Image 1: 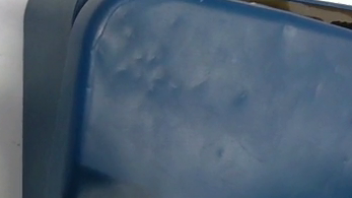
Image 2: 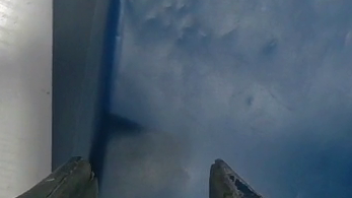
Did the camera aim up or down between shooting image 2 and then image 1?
Up.
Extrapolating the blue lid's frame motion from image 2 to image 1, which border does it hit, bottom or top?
Bottom.
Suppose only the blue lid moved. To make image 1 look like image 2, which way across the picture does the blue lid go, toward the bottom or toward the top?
Toward the top.
